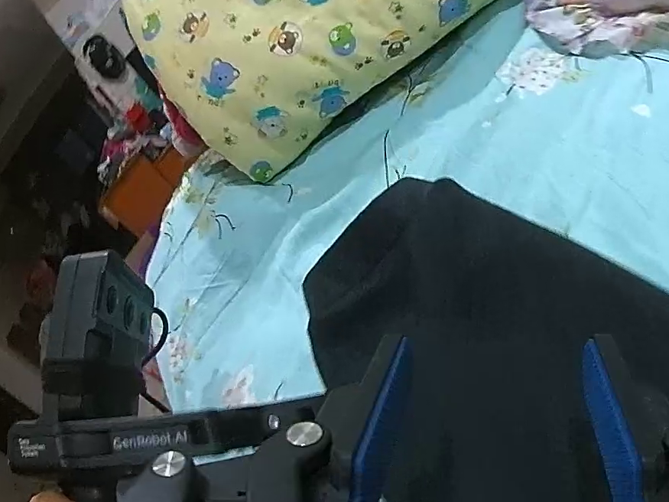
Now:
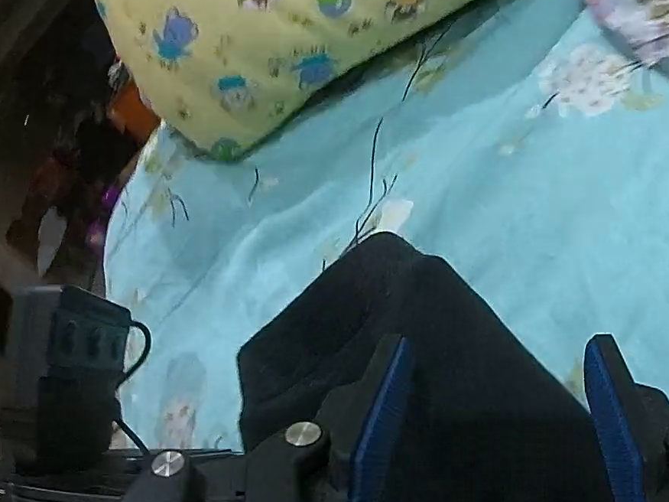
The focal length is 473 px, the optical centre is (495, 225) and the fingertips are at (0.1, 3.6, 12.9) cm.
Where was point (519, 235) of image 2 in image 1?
[503, 172]
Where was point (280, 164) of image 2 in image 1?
[309, 178]
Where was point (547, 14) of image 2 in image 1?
[501, 36]
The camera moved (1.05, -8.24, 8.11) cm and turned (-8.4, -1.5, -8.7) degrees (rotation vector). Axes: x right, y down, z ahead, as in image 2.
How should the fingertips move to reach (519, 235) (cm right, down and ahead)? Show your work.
Match in image 1: (503, 172)
Lens distortion: small
Without the rotation = (503, 172) rotated by (8.4, 1.5, 8.7) degrees = (529, 103)
Disparity in y = 103 − 235 = -132 px
Pixels from centre = 103 − 225 = -122 px
Depth = (focal length × move down − pixels from centre × move ahead) ÷ disparity = (473 × (-8.24) − (-122) × 8.11) ÷ (-132) = (-3897.52 − (-989.42)) ÷ (-132) = -2908.1 ÷ (-132) = 22.0 cm
Right of the camera = (x − centre x) × depth ÷ focal length = (519 − 495) × 22.0 ÷ 473 = 1.1 cm
Down from the camera = (y − centre y) × depth ÷ focal length = (235 − 225) × 22.0 ÷ 473 = 0.5 cm
From the fingertips = (right, down, depth) − fingertips = (1.1, 0.5, 22.0) − (0.1, 3.6, 12.9) = (1.0, -3.1, 9.1) cm
If I closed now, would that point be between the fingertips? no
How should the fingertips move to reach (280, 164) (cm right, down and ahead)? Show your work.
Match in image 1: (309, 178)
Lens distortion: large, but it has little effect on this depth
Without the rotation = (309, 178) rotated by (8.4, 1.5, 8.7) degrees = (333, 80)
Disparity in y = 80 − 164 = -84 px
Pixels from centre = 80 − 225 = -145 px
Depth = (focal length × move down − pixels from centre × move ahead) ÷ disparity = (473 × (-8.24) − (-145) × 8.11) ÷ (-84) = (-3897.52 − (-1175.95)) ÷ (-84) = -2721.57 ÷ (-84) = 32.4 cm
Right of the camera ≈ -16.1 cm
Down from the camera ≈ -4.5 cm
From the fingertips = (right, down, depth) − fingertips = (-16.1, -4.5, 32.4) − (0.1, 3.6, 12.9) = (-16.2, -8.1, 19.5) cm
If I closed now, would that point be between the fingertips? no
